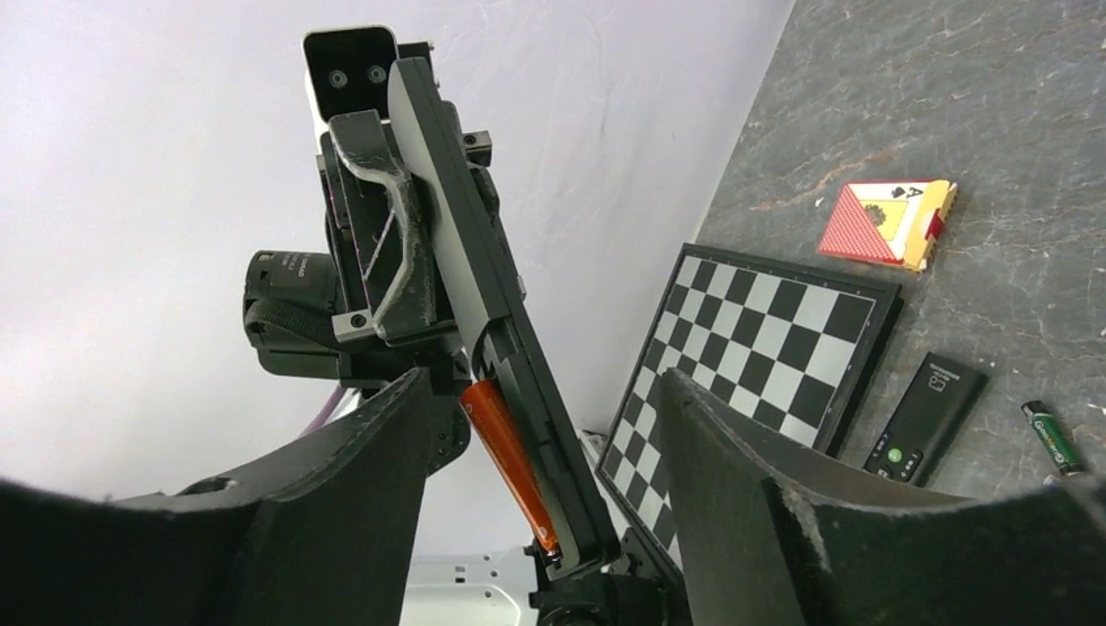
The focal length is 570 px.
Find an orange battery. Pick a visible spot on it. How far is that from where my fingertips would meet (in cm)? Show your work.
Where the fingertips would meet: pixel (544, 378), depth ~ 15.0 cm
Orange battery: pixel (481, 398), depth ~ 13.7 cm
Forward = object depth - fingertip depth = 13.7 - 15.0 = -1.3 cm
Right of the fingertips ~ -1.5 cm
Down from the fingertips ~ 0.3 cm
Straight-line distance = sqrt(forward**2 + right**2 + down**2) = sqrt((-1.3)**2 + (-1.5)**2 + 0.3**2) = 2.0 cm
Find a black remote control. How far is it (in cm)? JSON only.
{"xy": [946, 385], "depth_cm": 35.6}
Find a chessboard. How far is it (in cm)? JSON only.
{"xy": [770, 329], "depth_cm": 50.8}
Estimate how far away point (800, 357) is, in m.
0.47
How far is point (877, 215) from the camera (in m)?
0.44
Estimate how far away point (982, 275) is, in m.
0.37
